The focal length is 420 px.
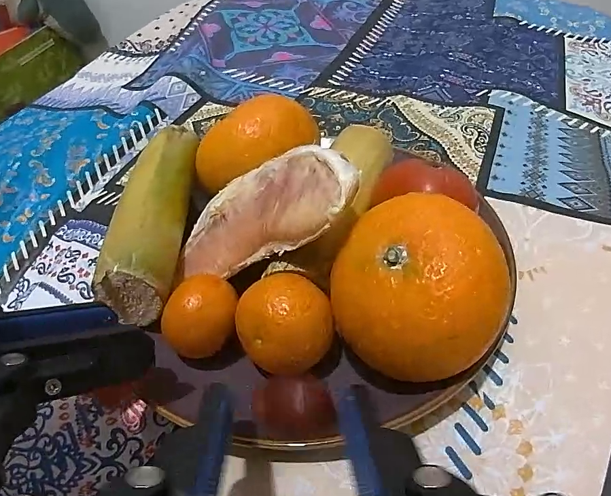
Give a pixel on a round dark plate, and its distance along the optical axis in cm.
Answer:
[389, 403], 13.3 cm

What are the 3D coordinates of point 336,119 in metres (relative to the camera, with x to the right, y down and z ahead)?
(0.024, -0.098, 0.310)

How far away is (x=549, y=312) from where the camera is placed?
0.16m

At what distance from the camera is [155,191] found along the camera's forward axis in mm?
184

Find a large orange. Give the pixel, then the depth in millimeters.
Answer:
[422, 289], 119 millimeters

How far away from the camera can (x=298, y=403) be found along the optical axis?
0.429ft

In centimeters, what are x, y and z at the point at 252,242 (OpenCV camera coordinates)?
(-2.1, -0.2, 16.4)

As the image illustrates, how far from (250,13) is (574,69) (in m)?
0.35

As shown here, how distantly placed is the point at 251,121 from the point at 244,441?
14.2 cm

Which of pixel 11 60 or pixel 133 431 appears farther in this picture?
pixel 11 60

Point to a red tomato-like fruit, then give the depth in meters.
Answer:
(425, 180), 0.170 meters

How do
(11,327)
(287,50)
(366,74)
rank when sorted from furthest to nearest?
(287,50), (366,74), (11,327)

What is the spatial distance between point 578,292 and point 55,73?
5.303 ft

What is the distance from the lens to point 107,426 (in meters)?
0.15

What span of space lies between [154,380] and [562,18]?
20.20 inches

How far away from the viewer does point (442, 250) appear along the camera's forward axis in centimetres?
12.1

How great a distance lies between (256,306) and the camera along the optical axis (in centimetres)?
14.6

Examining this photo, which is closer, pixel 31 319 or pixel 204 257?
pixel 31 319

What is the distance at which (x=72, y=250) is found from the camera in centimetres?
22.7

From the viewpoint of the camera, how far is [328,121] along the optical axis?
307mm
